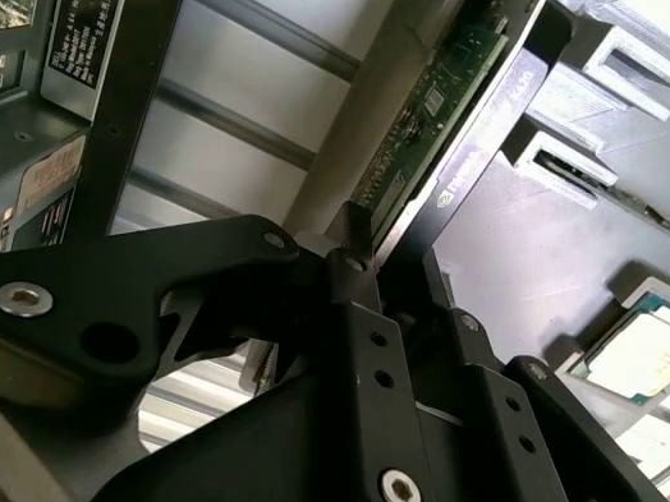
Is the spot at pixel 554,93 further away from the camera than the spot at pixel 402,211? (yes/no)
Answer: yes
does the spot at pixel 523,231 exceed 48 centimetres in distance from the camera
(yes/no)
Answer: no
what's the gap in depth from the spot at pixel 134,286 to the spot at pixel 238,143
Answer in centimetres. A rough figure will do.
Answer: 13
